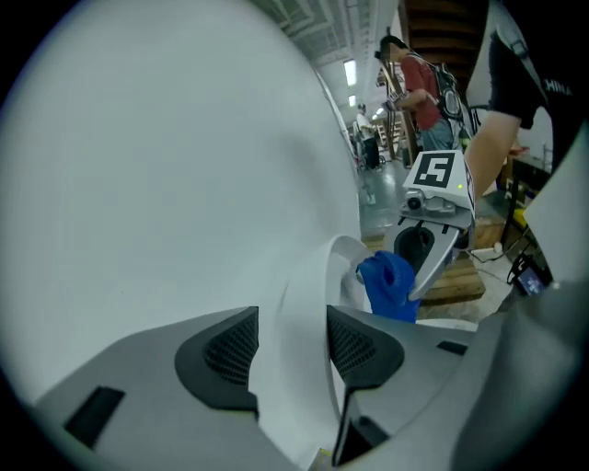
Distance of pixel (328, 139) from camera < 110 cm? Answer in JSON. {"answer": true}
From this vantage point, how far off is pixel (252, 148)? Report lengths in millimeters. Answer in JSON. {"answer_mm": 178}
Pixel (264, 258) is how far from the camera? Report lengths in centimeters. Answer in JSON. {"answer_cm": 17.4}
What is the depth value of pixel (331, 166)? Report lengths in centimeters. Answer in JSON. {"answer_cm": 62.3}
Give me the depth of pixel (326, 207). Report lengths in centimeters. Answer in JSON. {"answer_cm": 43.4}
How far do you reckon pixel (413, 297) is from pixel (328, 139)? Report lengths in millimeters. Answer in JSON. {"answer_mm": 853}
